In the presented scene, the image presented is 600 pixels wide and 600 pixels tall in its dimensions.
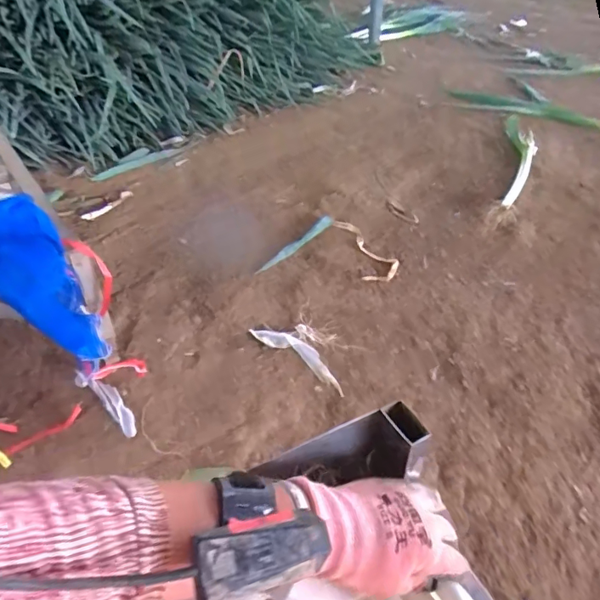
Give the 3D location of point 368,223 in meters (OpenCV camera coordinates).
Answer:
(0.173, -0.194, 1.197)

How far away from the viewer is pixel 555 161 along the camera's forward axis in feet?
4.565

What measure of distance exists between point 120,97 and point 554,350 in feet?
4.228

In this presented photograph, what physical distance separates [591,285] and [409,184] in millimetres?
509

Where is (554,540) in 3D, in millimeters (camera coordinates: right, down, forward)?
(344, 326, 642)

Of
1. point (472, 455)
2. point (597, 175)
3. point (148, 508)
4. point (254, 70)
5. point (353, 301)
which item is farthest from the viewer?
point (254, 70)

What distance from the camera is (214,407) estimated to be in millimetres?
745

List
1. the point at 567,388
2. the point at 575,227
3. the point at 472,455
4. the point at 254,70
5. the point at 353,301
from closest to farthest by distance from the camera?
1. the point at 472,455
2. the point at 567,388
3. the point at 353,301
4. the point at 575,227
5. the point at 254,70

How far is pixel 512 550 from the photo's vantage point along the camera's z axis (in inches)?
25.04

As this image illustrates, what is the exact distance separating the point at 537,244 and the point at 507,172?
0.977 ft

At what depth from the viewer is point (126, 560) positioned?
242 mm

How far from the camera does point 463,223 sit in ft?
3.844

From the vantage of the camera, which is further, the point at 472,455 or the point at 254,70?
the point at 254,70

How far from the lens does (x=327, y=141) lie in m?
1.409

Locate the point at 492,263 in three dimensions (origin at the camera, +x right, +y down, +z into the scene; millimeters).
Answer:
(438, -84, 1079)

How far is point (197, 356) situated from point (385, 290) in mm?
419

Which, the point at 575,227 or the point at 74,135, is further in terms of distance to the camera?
the point at 74,135

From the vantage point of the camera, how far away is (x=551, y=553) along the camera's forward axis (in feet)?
2.063

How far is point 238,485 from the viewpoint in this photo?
293mm

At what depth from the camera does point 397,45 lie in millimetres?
2156

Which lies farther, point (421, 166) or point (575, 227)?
point (421, 166)

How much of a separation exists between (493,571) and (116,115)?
1438mm

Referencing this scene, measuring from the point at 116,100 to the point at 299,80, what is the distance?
0.671 metres
